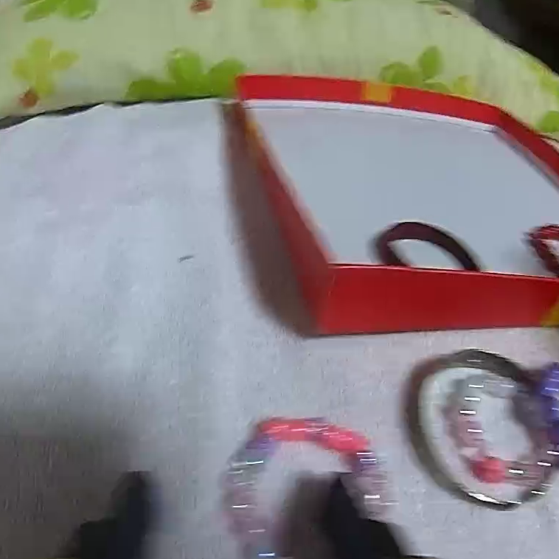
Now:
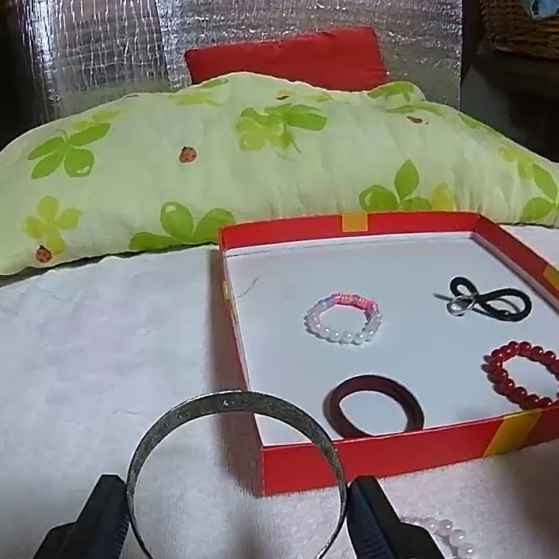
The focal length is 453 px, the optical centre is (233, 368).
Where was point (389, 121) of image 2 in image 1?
[417, 7]
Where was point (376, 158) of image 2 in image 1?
[401, 38]
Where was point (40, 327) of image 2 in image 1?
[24, 164]
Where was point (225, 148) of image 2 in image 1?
[243, 4]
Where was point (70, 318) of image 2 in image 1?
[60, 154]
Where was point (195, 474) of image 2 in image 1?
[225, 308]
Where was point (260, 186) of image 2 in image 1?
[279, 44]
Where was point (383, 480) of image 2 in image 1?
[446, 332]
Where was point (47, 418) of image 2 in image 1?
[34, 248]
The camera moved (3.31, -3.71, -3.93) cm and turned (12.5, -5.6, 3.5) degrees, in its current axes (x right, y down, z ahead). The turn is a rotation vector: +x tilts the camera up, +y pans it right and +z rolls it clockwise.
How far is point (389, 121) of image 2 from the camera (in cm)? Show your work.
Same point in image 1: (417, 7)
Lens distortion: too large to triangulate
Depth by eye ≈ 42.6 cm
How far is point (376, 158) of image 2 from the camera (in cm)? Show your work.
Same point in image 1: (401, 38)
Lens distortion: too large to triangulate
Depth by eye ≈ 41.6 cm
